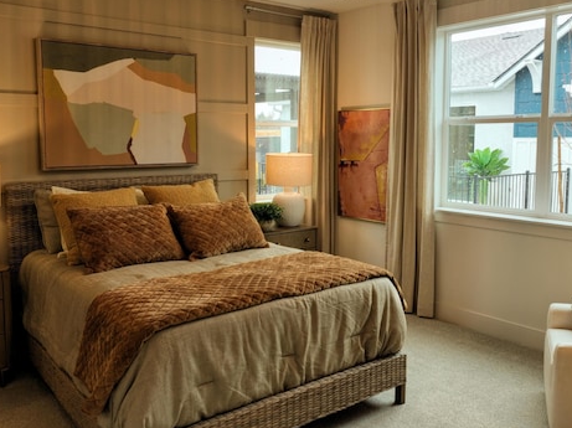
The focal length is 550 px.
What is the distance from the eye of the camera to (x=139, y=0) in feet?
13.2

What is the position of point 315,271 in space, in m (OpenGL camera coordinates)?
(0.16, -0.30, -2.93)

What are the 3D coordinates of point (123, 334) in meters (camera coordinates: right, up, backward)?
(-0.65, -0.48, -2.25)

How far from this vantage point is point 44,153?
145 inches

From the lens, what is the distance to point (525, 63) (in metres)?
3.83

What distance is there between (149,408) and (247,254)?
1.45 m

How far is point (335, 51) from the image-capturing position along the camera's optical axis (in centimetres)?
504

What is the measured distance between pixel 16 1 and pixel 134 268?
6.39 feet

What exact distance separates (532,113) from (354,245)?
1.97 metres

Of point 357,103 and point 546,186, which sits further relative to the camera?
point 357,103

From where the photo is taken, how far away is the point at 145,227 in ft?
10.8

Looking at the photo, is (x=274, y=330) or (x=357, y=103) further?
(x=357, y=103)

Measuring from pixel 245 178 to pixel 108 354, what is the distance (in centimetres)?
263

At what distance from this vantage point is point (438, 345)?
3.86 m

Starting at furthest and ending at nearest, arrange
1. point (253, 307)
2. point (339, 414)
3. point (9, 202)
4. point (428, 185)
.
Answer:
1. point (428, 185)
2. point (9, 202)
3. point (339, 414)
4. point (253, 307)

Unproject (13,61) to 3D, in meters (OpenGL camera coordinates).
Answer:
(-1.76, 0.99, -3.58)

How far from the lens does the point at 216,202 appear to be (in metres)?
3.83

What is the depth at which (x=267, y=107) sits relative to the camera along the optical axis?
4940 mm

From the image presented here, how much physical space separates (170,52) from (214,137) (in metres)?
0.75

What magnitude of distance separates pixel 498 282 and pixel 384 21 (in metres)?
2.33

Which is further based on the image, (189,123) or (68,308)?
(189,123)

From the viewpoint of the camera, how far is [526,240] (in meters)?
3.78

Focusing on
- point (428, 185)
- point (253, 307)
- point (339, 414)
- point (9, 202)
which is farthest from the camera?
point (428, 185)
